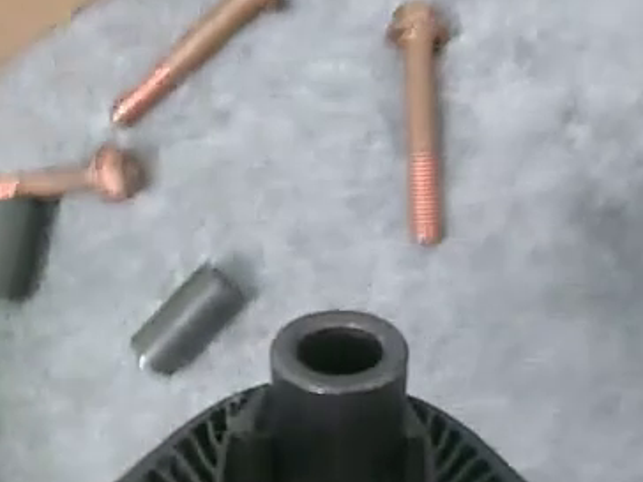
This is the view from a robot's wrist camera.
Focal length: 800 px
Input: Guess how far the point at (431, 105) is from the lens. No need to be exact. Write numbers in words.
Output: Twenty-four centimetres
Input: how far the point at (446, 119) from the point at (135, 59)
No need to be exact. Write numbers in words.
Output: Twelve centimetres
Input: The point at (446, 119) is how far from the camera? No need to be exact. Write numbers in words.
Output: Twenty-five centimetres
